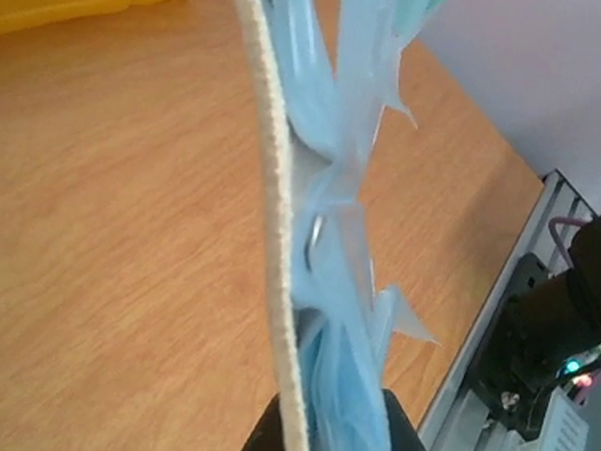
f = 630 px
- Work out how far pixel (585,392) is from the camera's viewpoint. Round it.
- 52 centimetres
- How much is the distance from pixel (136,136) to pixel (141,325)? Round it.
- 13 centimetres
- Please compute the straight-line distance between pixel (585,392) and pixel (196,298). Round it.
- 36 centimetres
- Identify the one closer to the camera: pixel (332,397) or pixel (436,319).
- Pixel (332,397)
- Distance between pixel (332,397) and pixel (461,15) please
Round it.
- 73 centimetres
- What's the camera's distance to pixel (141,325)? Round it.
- 32 centimetres
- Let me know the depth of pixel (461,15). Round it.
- 72 centimetres
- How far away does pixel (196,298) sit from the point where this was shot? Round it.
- 35 centimetres
